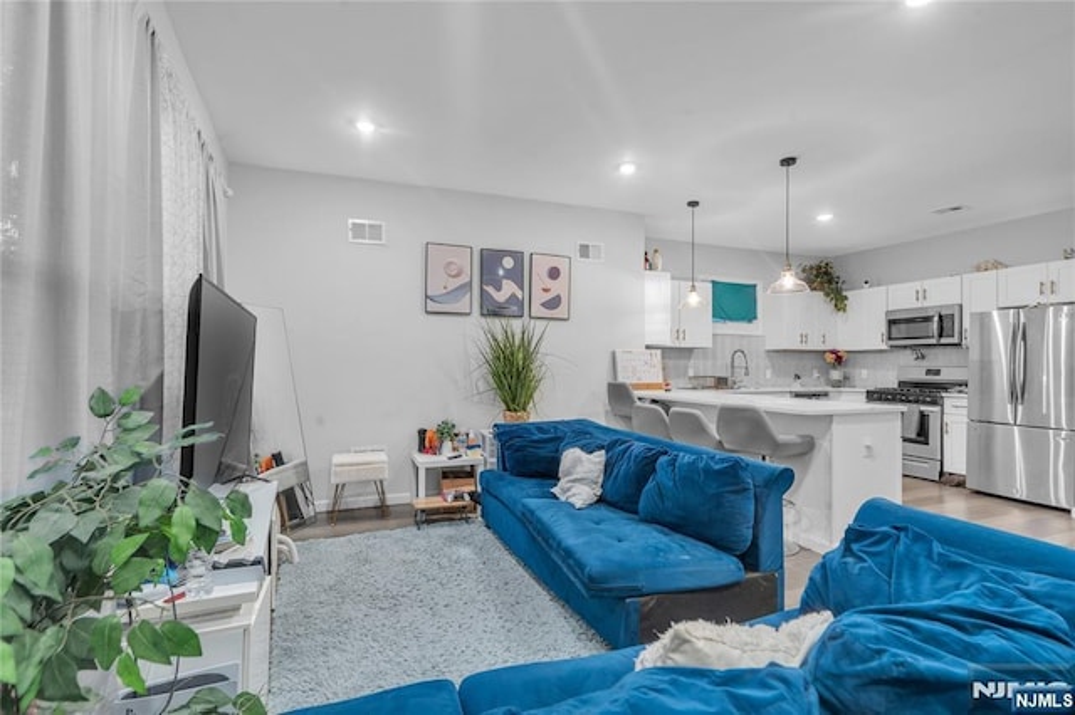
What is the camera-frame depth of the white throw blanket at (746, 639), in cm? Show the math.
Edge pixels: (640, 652), (820, 638)
Physical size across the view ≈ 33.6 cm
Size in the image = sqrt((820 - 640)^2 + (652 - 638)^2) = 181 px
Focal length ≈ 520 px
Distance from the camera = focal length * physical size / size in the image = 520 * 33.6 / 181 = 96.5 cm
